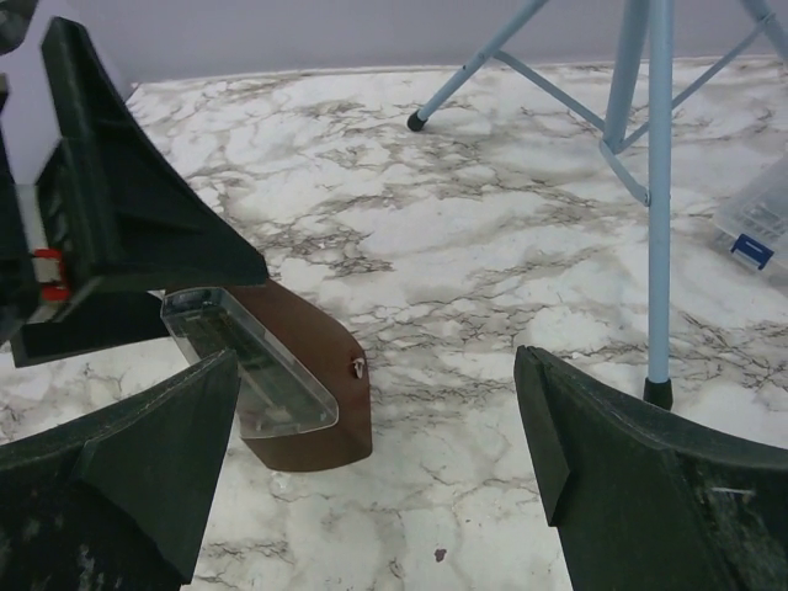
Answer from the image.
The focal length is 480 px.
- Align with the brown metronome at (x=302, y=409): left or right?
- left
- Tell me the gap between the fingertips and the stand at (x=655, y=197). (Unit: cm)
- about 26.0 cm
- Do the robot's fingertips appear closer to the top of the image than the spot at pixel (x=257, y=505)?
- yes
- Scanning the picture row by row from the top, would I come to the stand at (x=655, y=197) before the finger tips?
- yes
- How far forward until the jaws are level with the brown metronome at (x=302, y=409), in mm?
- about 71 mm
